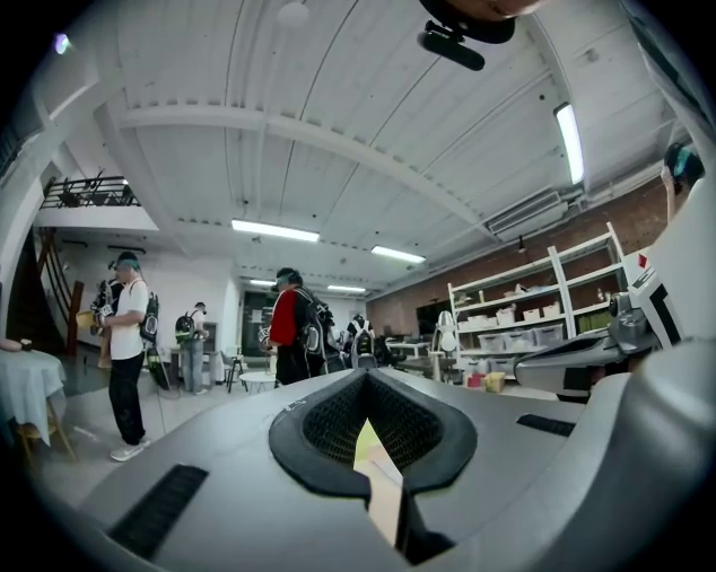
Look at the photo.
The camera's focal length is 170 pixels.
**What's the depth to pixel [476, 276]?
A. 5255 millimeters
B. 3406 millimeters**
B

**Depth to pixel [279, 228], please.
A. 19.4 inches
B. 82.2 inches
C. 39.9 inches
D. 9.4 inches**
B

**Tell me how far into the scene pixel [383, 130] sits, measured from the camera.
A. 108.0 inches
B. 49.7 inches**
B

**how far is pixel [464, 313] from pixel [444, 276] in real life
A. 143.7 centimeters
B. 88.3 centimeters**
A

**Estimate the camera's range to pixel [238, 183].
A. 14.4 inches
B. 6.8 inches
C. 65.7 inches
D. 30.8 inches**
C

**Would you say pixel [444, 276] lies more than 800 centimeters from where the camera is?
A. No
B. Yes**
A

